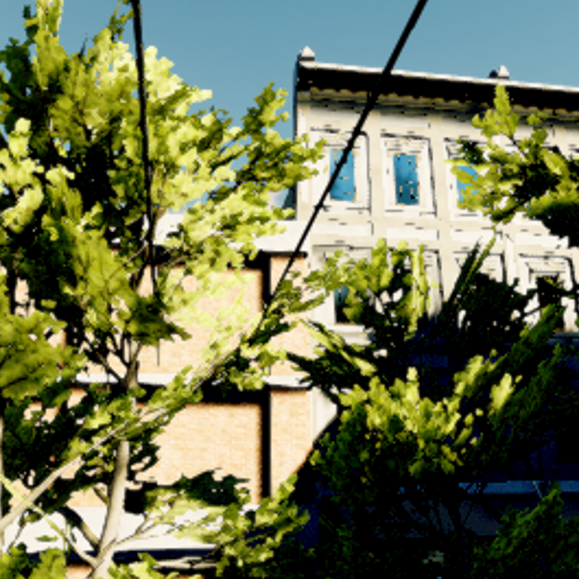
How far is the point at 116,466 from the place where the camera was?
6.56 m

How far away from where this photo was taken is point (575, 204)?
283 inches

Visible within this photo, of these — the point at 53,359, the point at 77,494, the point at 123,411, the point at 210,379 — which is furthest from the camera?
the point at 77,494

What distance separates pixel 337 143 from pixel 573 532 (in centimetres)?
1262

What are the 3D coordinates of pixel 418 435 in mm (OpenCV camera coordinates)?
(1052, 1181, 5713)

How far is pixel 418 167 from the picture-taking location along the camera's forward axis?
56.2ft

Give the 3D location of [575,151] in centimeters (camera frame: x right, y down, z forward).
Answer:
(749, -362, 1807)

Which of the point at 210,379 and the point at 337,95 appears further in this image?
the point at 337,95

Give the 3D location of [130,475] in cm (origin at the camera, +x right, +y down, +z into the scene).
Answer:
(-167, 193, 742)

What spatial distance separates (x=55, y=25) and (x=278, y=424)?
9355mm

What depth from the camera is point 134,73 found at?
656 centimetres

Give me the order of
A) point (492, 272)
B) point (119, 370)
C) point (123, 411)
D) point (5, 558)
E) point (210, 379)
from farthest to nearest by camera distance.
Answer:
point (492, 272) > point (119, 370) > point (210, 379) > point (123, 411) > point (5, 558)

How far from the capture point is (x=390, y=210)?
16650mm

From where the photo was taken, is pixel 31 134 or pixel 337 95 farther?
pixel 337 95

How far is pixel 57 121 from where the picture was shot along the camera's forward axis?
6.20 metres

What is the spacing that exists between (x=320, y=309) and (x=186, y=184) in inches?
385

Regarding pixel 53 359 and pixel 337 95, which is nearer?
pixel 53 359

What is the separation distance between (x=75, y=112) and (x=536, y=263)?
13.3m

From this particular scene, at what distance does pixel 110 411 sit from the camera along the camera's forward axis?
21.5 feet

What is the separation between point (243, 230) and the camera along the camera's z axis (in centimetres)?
575

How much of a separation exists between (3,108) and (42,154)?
1306mm

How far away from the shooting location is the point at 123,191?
19.0 feet

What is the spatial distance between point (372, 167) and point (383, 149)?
0.73 meters
